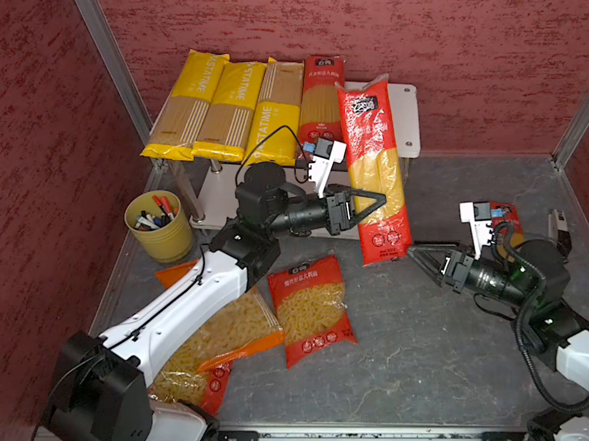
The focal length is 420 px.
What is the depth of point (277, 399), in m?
0.815
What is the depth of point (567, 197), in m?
1.194
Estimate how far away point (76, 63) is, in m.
0.898
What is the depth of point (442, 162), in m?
1.225
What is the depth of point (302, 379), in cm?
84.3
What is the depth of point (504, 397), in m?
0.825
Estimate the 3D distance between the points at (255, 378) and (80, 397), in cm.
46.1
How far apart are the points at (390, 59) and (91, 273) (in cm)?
85.0
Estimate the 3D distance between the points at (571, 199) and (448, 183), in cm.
36.0
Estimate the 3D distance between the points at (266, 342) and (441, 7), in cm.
80.4
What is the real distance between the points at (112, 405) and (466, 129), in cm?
104.9
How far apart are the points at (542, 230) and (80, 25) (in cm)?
117.9
